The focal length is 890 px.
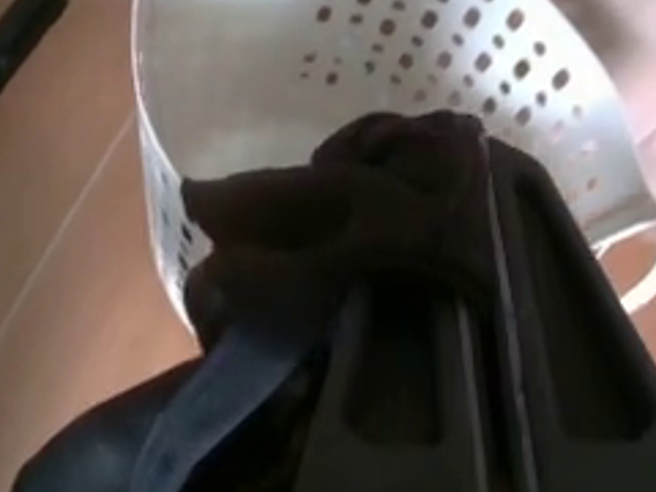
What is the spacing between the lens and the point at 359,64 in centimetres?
93.5

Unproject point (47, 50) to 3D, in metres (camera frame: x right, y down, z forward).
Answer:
(-0.303, -0.214, 0.991)

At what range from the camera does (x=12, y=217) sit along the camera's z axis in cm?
91.2

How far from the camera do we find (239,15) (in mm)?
810

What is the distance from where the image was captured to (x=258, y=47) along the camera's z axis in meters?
0.880

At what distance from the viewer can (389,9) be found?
862 mm

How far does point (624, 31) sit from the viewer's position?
0.874 m

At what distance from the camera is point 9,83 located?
964mm

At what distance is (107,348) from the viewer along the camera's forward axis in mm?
885

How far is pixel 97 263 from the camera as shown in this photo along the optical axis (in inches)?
35.99

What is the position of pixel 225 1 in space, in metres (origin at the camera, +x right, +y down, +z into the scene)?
(-0.088, -0.213, 0.780)
